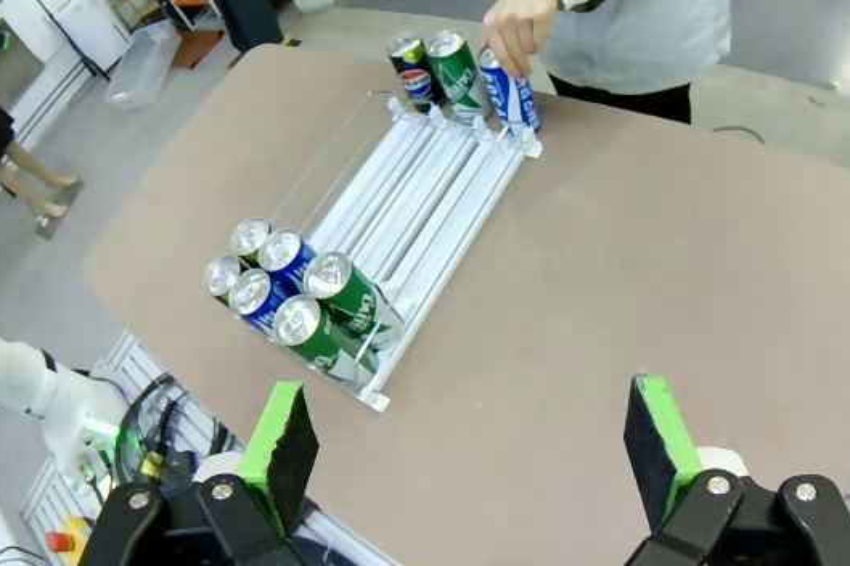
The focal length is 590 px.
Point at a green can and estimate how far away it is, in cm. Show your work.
Position in the image: (359, 306)
Opposite edges: (335, 319), (372, 282)
Size in pixels = √((372 - 335)² + (319 - 282)²) = 52 px
Physical size ≈ 5.1 cm
Distance = focal length · physical size / size in pixels = 590 · 5.1 / 52 = 57.9 cm
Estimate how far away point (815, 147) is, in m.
1.634
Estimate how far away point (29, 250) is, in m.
2.628
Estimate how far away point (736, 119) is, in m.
1.784
